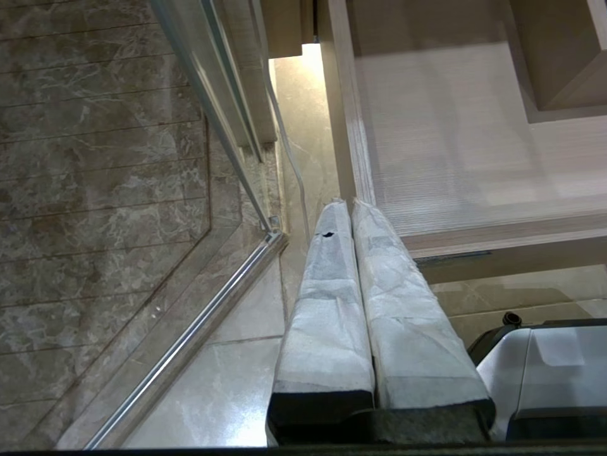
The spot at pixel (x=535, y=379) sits 42.6cm from the camera.
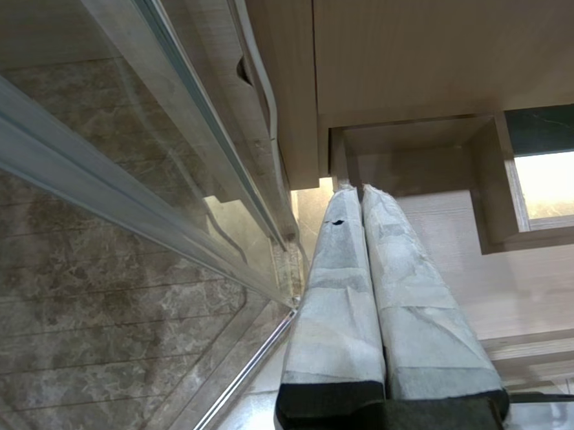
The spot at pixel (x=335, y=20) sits 35.2cm from the camera.
